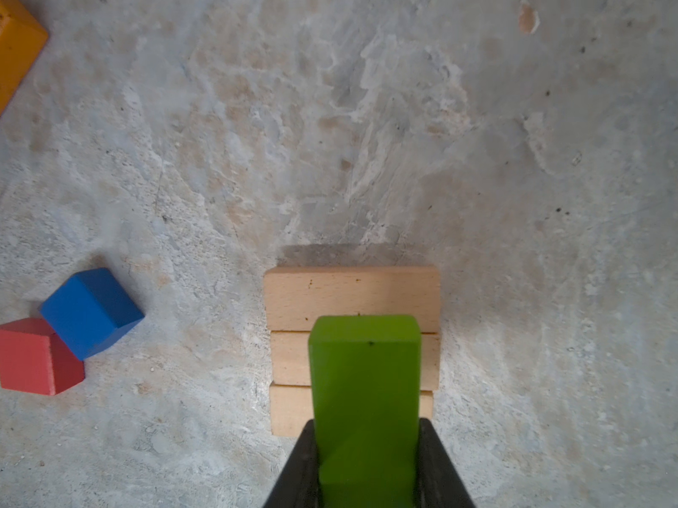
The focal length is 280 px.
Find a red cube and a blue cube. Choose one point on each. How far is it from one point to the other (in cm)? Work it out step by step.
Red cube: at (38, 365), depth ≈ 14.0 cm
Blue cube: at (89, 311), depth ≈ 13.2 cm
Gap across the image ≈ 4.3 cm
Depth gap = 14.0 − 13.2 = 0.8 cm
Total distance = √(gap across the image² + depth gap²) = √(4.3² + 0.8²) = 4.4 cm
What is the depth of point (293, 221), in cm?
13.2
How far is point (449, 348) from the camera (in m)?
0.14
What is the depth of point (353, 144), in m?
0.12
